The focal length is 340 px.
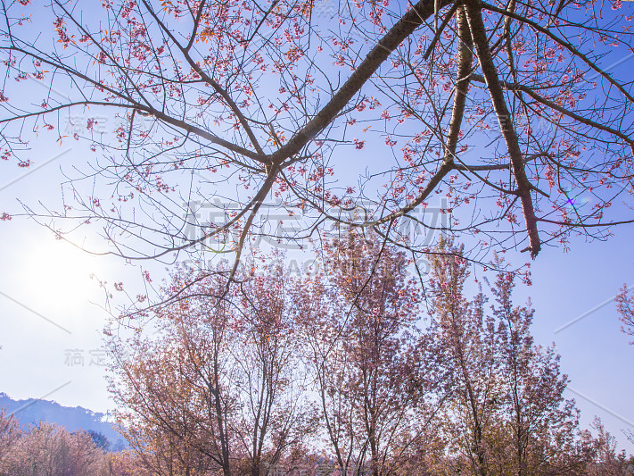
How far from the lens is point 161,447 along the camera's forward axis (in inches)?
397

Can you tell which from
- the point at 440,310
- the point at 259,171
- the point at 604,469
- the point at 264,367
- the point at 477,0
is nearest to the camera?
the point at 477,0

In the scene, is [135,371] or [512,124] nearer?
[512,124]

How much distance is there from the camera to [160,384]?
8.86 m

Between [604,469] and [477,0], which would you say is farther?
[604,469]

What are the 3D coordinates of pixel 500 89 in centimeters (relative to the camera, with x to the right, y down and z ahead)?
(153, -123, 285)

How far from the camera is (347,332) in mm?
8249

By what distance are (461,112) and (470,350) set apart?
889 cm

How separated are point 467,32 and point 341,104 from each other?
4.15ft

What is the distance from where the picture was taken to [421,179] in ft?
14.9

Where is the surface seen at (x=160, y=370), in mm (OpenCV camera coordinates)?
(-4310, 3650, 9326)

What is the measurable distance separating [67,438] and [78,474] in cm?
514

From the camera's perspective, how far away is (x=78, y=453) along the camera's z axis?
105ft

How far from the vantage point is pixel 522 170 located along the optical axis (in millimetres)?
2984

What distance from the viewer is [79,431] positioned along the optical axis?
37586mm

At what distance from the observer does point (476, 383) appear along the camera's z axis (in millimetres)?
9709

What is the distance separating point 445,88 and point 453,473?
911 centimetres

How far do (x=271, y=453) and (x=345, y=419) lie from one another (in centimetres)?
208

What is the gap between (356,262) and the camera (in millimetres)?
7190

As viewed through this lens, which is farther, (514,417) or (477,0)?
(514,417)

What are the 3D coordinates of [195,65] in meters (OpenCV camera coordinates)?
(-0.90, -1.27, 2.50)

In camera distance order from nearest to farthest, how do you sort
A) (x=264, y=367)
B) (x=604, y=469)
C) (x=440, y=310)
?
1. (x=264, y=367)
2. (x=440, y=310)
3. (x=604, y=469)

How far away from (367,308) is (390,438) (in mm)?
2930
